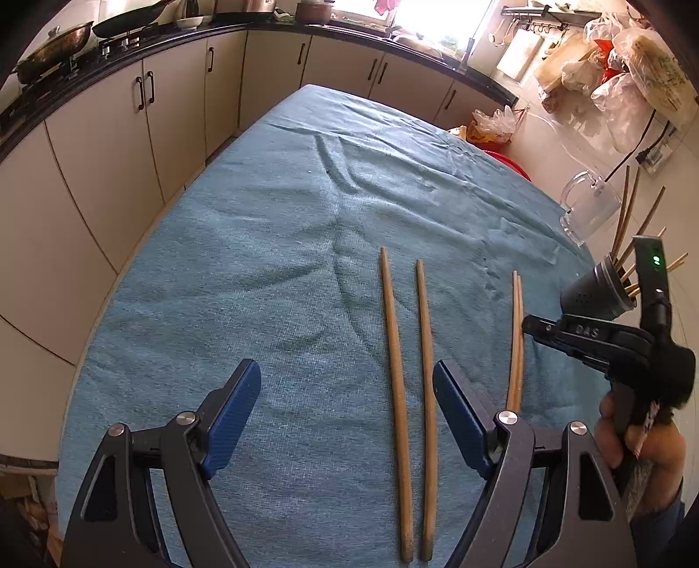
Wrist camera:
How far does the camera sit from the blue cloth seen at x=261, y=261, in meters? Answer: 0.188 meters
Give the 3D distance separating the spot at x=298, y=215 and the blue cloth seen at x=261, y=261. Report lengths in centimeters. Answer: 5.8 centimeters
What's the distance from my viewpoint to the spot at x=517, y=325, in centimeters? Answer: 23.0 centimeters
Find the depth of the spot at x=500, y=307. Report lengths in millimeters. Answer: 239 millimeters
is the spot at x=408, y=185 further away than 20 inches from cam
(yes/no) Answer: no
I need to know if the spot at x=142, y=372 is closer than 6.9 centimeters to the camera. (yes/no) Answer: no
